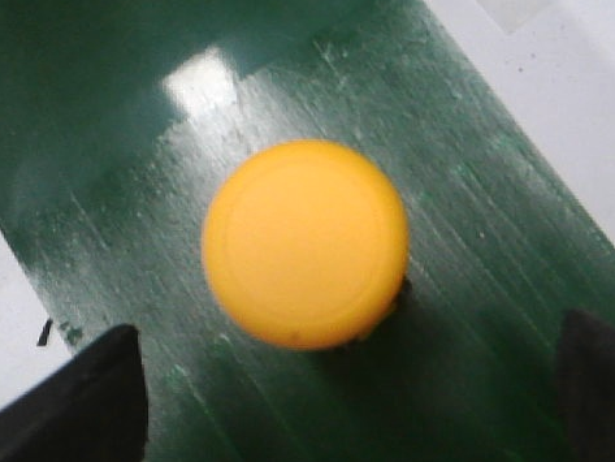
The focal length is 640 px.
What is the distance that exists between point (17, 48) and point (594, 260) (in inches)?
7.43

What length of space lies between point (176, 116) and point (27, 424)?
13.0 centimetres

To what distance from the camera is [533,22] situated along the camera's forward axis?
0.870ft

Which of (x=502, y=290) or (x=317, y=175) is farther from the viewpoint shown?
(x=502, y=290)

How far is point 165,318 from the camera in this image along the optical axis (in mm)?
191

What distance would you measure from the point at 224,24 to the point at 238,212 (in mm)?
111

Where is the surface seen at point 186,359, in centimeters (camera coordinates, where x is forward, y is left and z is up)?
(18.9, 3.4, -3.7)

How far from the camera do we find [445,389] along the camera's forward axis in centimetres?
18.1

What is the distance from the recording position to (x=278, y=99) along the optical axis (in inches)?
7.79

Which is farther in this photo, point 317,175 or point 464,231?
point 464,231

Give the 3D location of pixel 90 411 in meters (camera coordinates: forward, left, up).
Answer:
(0.097, 0.031, -0.026)

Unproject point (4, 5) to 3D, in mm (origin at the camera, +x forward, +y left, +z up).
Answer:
(210, 97, 72)

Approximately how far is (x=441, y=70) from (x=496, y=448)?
11.1cm

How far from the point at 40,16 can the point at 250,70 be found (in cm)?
7.0

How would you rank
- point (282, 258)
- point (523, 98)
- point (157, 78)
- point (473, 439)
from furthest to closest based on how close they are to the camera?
point (523, 98) > point (157, 78) > point (473, 439) > point (282, 258)

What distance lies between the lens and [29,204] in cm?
19.9

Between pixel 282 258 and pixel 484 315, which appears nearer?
pixel 282 258

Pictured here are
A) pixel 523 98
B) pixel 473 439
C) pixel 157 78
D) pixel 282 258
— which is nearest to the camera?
pixel 282 258

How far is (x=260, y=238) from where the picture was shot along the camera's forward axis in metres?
0.11

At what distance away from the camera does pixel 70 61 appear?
0.673ft

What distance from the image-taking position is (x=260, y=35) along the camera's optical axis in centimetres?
20.2

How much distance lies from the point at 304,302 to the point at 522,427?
10.0 cm

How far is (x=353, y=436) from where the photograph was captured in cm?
18.1
